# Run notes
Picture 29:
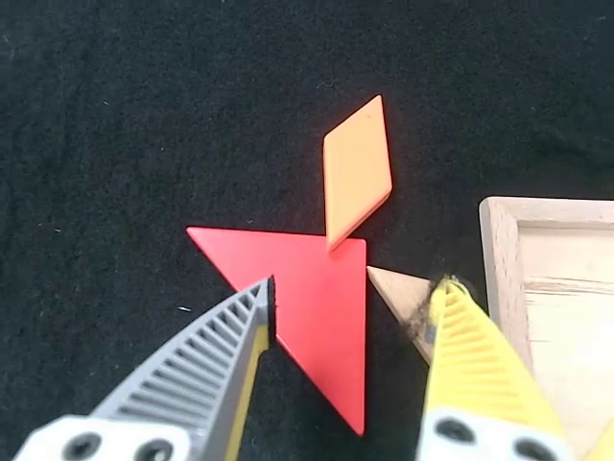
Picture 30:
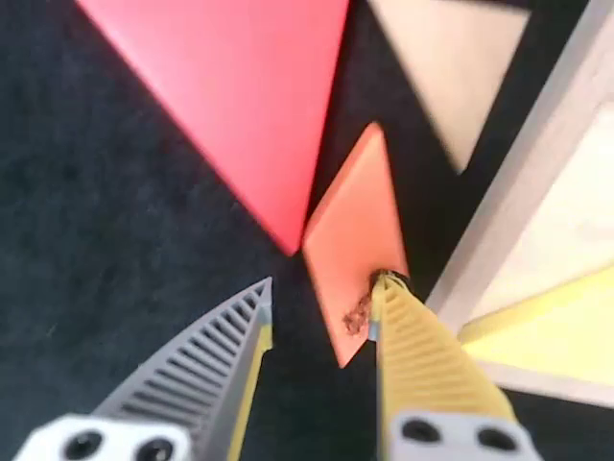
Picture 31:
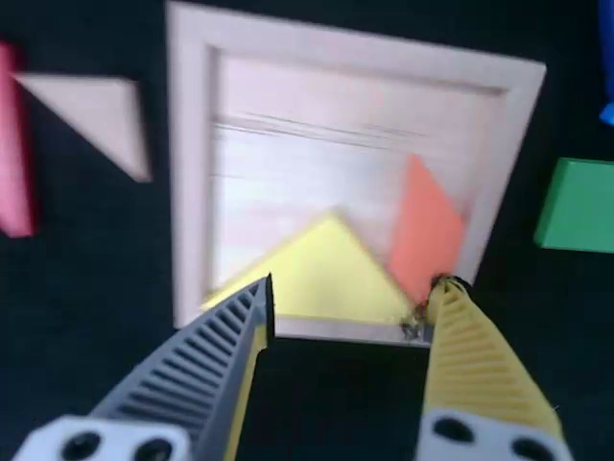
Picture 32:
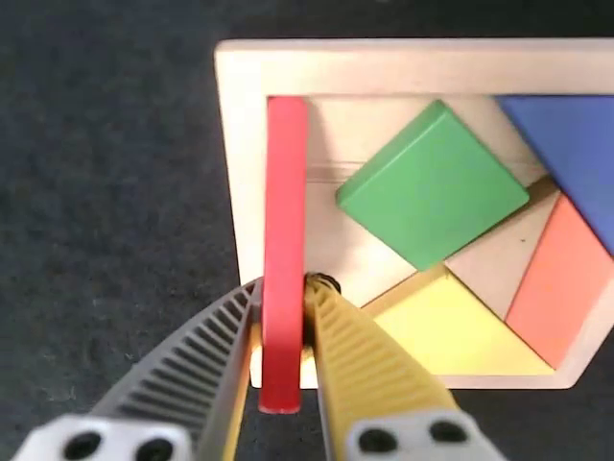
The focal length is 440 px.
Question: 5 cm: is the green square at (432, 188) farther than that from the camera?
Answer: yes

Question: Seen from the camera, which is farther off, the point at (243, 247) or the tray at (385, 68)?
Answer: the point at (243, 247)

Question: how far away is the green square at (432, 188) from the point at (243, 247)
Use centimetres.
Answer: ~5.5 cm

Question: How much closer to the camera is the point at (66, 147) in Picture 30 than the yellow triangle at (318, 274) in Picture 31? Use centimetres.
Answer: 6.6 cm

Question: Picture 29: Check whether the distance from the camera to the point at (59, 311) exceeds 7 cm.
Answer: yes

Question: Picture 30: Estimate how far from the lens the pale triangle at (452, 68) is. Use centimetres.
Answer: ~9.6 cm

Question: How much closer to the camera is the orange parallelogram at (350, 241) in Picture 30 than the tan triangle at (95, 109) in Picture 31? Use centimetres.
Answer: 2.7 cm

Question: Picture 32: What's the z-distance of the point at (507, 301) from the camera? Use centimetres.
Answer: ~13.2 cm

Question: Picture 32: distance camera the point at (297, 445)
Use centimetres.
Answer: ~19.7 cm

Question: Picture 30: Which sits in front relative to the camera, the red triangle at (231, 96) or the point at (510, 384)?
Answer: the red triangle at (231, 96)

